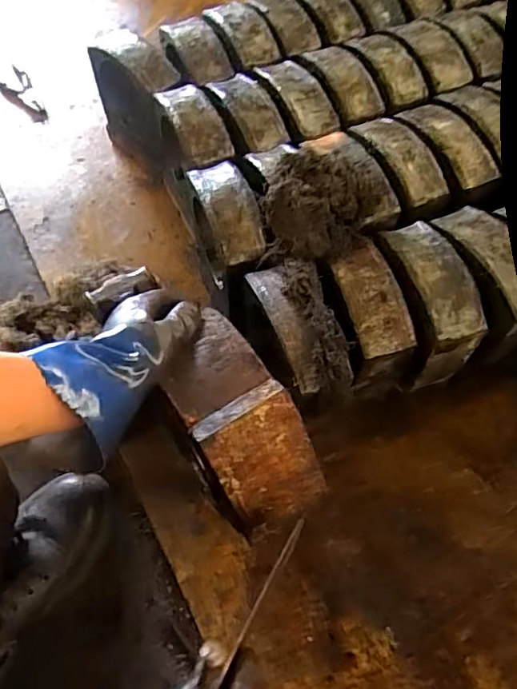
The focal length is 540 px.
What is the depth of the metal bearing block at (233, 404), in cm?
47.7
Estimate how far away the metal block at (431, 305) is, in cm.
64.1
